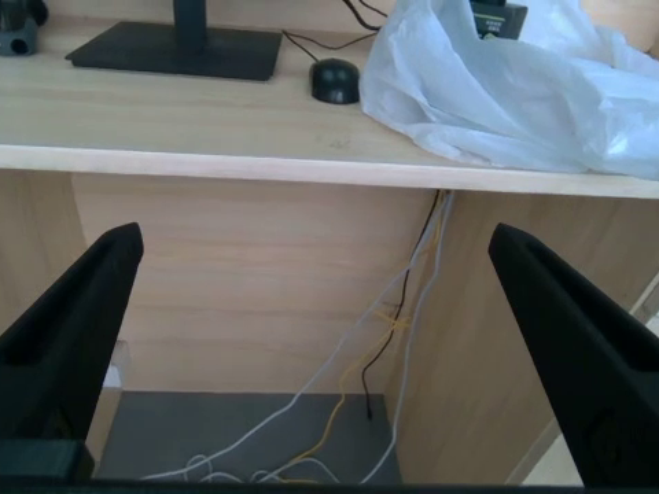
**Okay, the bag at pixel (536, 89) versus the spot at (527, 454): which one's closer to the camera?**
The bag at pixel (536, 89)

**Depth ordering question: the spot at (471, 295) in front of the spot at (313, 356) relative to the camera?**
Yep

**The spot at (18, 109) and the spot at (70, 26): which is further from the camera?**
The spot at (70, 26)

